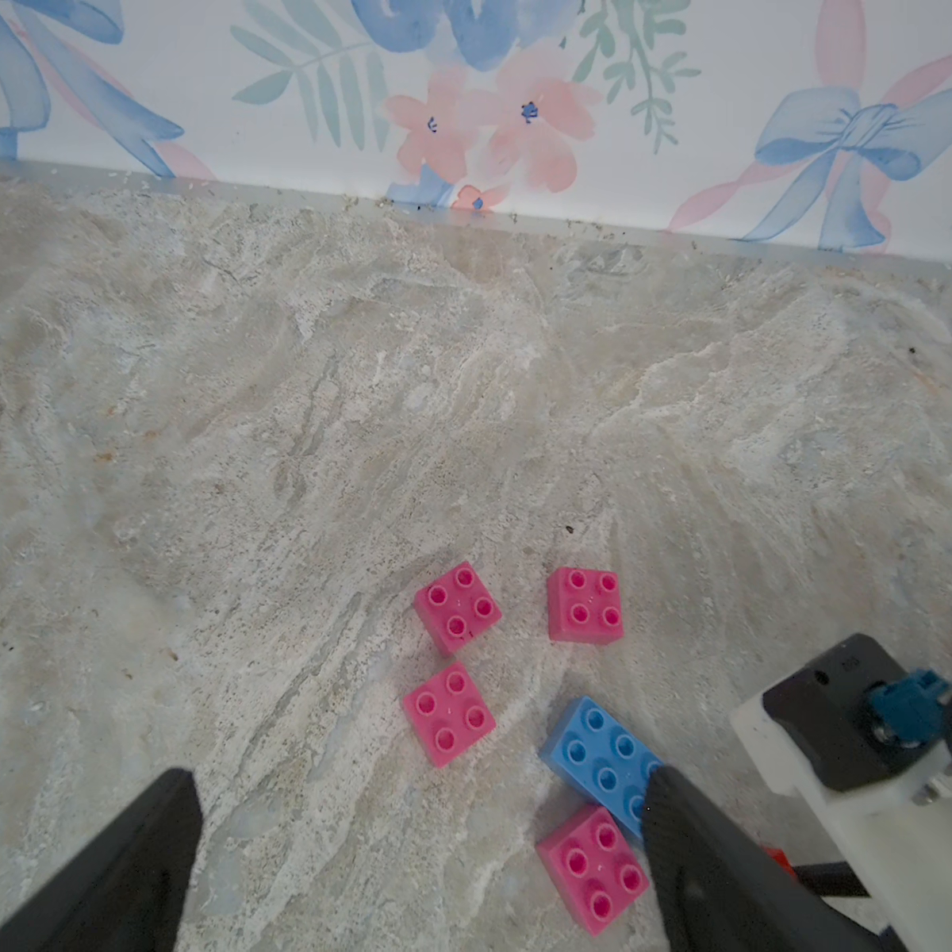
- Tell me the sideways offset of the pink bricks relative to the end effector. No need to be exact.
- 11mm to the right.
- Please estimate how far the pink bricks lies ahead of the gripper tips along its pointing axis. No need to be exact.
- 107mm.
